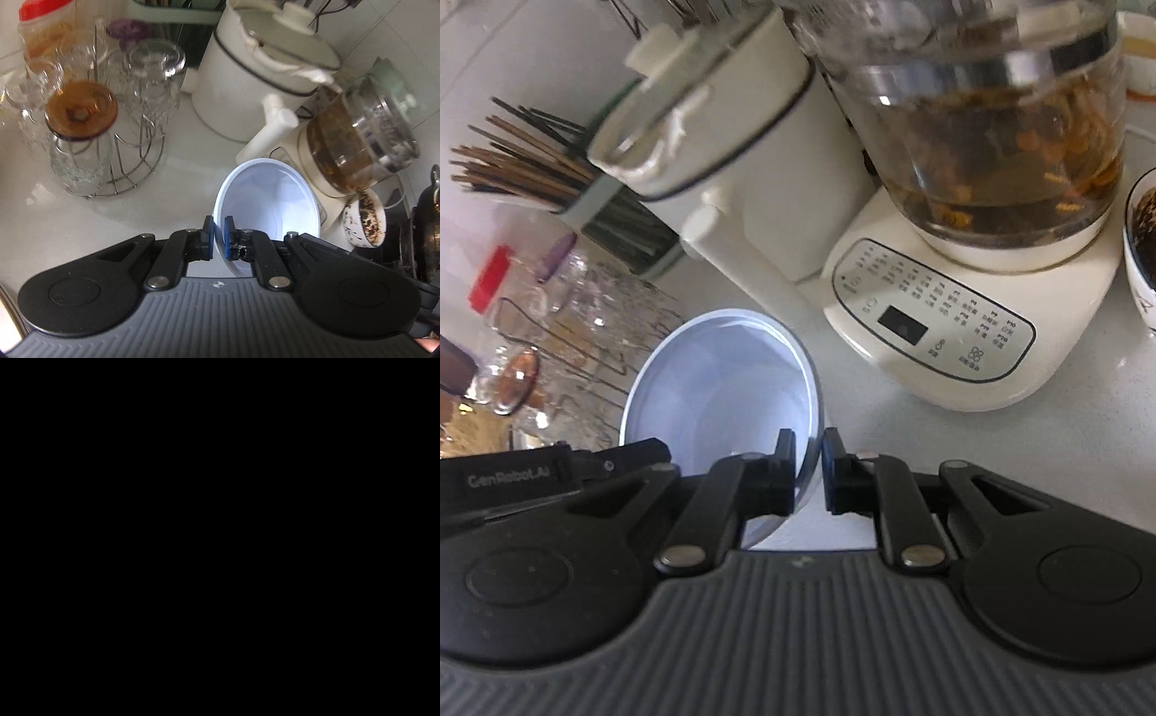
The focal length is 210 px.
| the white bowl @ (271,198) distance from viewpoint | 20.9 centimetres |
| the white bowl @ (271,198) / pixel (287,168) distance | 3.6 centimetres |
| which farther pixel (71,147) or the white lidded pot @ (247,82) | The white lidded pot @ (247,82) |
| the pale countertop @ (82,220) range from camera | 20.1 centimetres |
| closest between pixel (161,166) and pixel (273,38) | Pixel (273,38) |
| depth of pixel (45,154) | 20.7 centimetres |
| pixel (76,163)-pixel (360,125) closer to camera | Pixel (76,163) |
